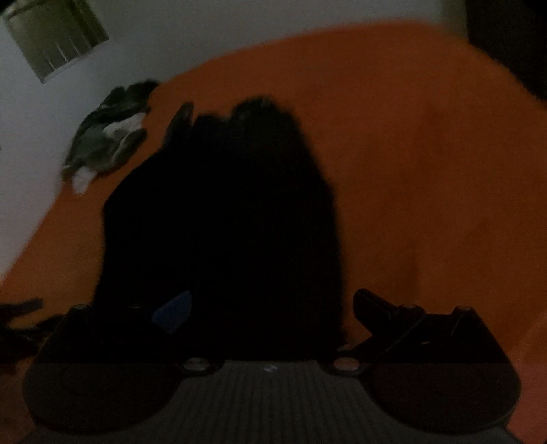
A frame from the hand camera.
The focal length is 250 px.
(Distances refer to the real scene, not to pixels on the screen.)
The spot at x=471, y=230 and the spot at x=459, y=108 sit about 0.27 meters from each other.
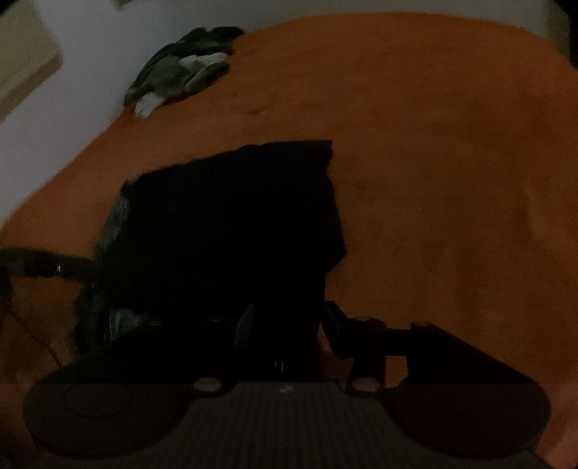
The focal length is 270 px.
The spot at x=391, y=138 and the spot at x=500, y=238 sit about 0.17 meters from each other.
